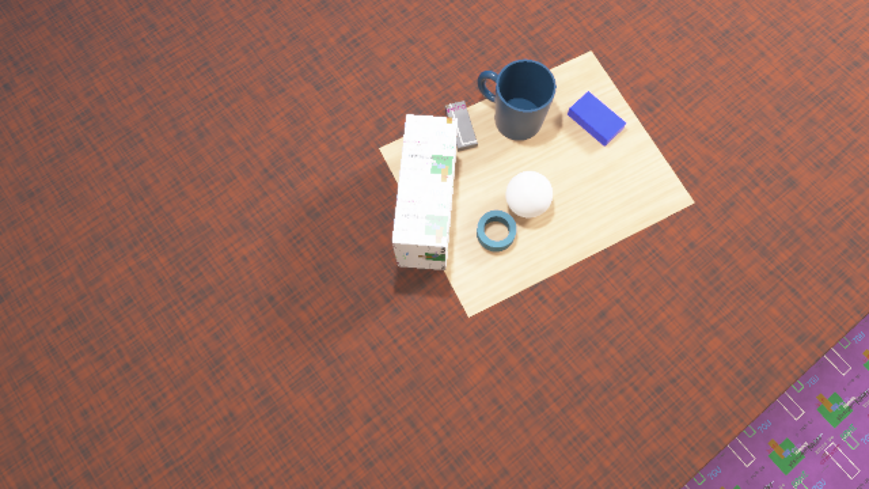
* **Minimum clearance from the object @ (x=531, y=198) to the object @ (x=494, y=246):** 6 millimeters
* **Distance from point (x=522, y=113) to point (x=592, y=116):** 120 millimeters
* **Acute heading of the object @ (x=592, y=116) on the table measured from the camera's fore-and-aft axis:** 41 degrees
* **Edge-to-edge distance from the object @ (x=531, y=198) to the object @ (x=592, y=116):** 101 millimeters
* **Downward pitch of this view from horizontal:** 72 degrees
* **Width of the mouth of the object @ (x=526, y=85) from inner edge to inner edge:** 66 millimeters
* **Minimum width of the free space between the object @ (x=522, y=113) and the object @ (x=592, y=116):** 31 millimeters
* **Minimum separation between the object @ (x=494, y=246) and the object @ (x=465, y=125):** 96 millimeters
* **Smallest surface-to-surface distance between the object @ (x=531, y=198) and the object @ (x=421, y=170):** 66 millimeters
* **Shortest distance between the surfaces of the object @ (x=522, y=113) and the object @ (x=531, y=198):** 57 millimeters
